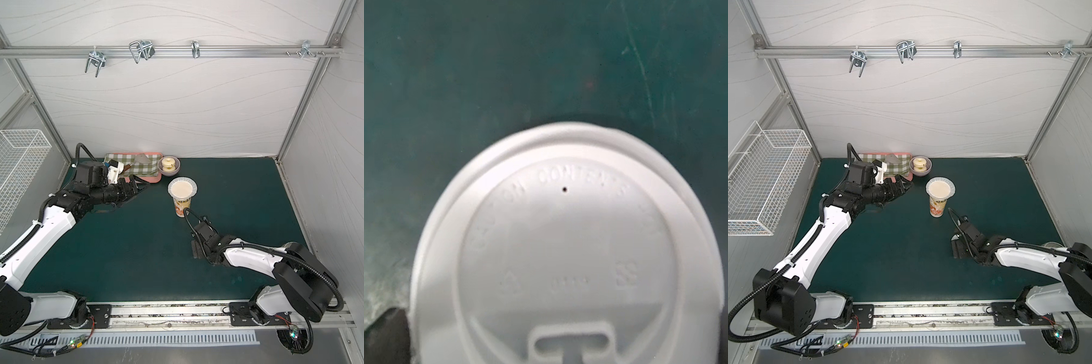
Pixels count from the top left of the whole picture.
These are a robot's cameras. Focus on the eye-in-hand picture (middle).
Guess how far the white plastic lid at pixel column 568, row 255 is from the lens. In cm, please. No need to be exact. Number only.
11
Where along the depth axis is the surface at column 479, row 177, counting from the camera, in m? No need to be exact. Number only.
0.11
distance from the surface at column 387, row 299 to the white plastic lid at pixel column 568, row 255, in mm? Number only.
59
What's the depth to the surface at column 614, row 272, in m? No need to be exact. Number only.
0.11
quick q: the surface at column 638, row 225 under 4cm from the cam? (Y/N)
N.
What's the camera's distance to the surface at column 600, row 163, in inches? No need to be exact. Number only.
4
